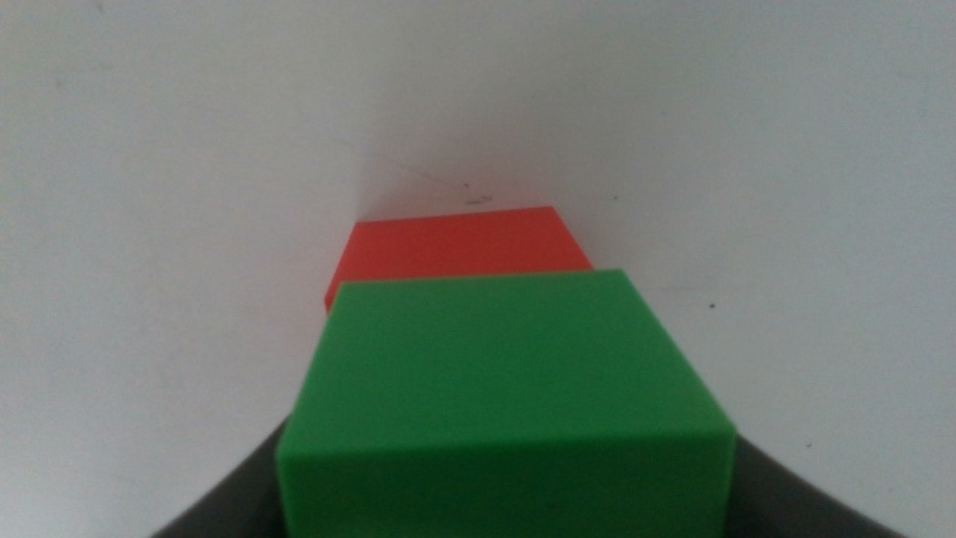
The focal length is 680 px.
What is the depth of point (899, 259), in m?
0.179
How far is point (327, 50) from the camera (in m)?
0.154
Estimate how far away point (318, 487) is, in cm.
7.7
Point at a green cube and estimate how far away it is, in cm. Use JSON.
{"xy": [510, 416], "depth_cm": 8.2}
